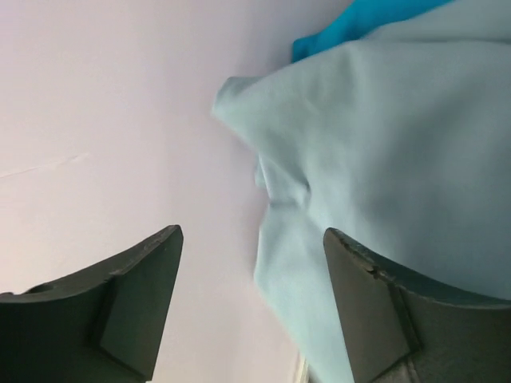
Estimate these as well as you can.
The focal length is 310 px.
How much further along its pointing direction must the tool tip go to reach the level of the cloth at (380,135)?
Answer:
3.5cm
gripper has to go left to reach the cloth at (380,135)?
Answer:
no
